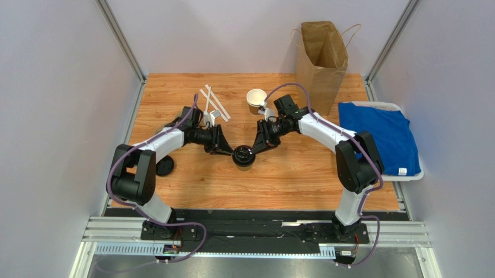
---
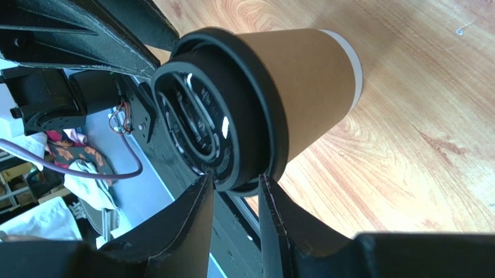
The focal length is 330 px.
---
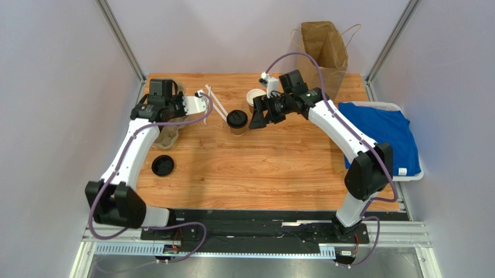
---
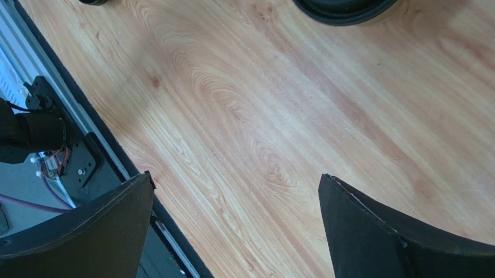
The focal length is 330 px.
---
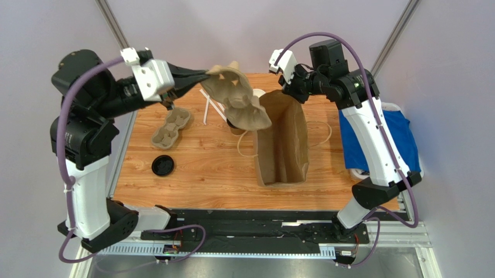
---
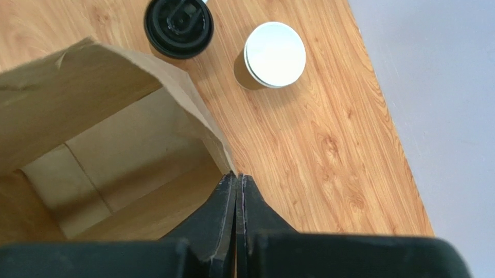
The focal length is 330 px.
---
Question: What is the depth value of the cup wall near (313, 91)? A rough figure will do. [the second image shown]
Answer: approximately 16 cm

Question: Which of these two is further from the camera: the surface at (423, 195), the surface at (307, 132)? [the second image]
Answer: the surface at (423, 195)

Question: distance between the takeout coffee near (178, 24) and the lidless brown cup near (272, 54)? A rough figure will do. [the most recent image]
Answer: approximately 13 cm

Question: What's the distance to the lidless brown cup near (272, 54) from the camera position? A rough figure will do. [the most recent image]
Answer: approximately 46 cm

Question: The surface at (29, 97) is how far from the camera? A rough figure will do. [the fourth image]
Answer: approximately 56 cm

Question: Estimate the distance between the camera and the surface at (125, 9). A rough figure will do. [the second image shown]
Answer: approximately 18 cm

